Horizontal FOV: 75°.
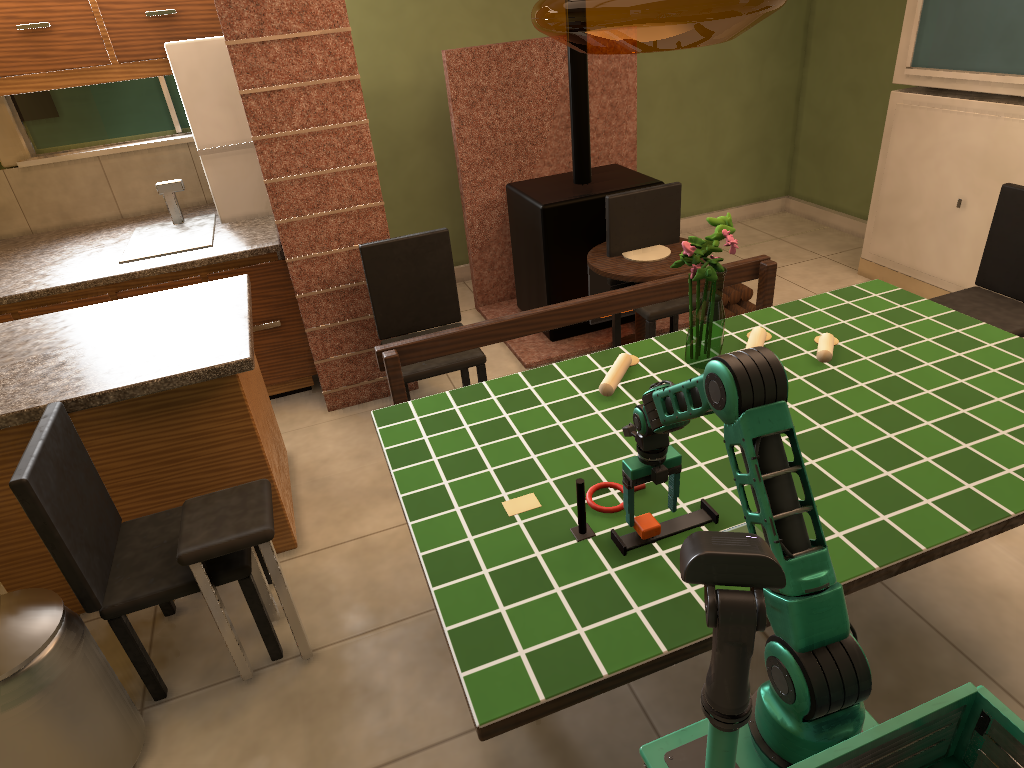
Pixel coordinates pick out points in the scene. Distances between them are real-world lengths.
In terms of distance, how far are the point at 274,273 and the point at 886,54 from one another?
4.393m

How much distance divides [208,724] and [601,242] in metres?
2.982

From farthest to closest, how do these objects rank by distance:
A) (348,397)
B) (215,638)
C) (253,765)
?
(348,397) > (215,638) > (253,765)

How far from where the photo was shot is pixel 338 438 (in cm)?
347.8

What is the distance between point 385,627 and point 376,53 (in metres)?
3.593

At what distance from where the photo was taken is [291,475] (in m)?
3.239

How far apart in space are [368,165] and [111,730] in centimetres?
244.1

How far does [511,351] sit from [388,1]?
2.342m

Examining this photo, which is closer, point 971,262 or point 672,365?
point 672,365

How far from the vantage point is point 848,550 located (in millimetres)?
1505

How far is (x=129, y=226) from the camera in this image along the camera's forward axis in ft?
13.034

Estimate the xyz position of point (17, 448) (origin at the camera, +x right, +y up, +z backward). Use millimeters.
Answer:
(-1645, -215, -2225)

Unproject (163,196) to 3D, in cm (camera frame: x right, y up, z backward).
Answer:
(-196.3, 105.6, -376.7)

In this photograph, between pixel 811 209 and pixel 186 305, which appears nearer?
pixel 186 305

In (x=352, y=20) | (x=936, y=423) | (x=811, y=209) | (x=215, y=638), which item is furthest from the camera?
(x=811, y=209)

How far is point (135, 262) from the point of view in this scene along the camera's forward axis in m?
3.351

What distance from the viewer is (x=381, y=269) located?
10.586 feet

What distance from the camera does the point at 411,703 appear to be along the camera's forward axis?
2132mm

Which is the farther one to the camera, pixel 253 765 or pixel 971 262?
pixel 971 262

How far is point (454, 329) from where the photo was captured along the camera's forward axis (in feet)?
9.198

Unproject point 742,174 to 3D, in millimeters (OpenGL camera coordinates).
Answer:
(1956, 1778, -5676)

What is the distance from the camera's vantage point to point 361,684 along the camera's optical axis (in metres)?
2.208

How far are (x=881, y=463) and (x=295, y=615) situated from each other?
5.999 ft
